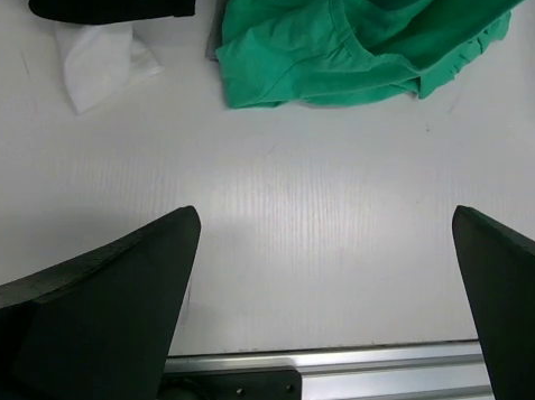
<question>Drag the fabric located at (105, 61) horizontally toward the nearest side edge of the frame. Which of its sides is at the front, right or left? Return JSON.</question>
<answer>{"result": "left"}</answer>
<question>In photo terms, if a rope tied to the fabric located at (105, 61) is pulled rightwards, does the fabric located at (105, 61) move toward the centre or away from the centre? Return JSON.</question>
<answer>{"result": "toward the centre"}</answer>
